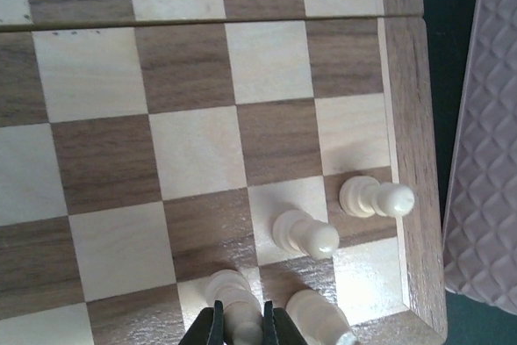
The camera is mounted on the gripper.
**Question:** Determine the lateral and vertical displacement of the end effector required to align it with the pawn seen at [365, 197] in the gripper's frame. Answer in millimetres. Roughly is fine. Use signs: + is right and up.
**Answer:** (43, 21)

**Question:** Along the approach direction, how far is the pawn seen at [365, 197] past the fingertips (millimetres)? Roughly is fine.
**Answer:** 41

